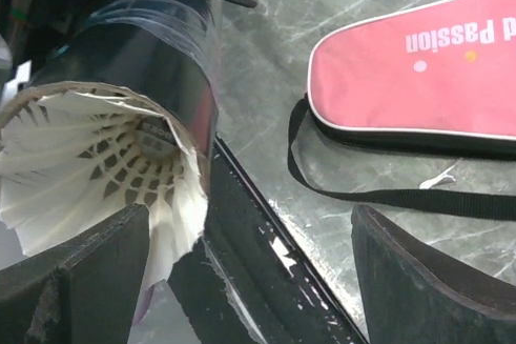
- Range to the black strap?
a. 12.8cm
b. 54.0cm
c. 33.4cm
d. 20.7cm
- c
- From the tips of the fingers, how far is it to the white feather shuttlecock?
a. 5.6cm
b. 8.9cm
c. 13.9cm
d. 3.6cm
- a
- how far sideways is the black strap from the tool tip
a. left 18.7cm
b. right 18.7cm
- b
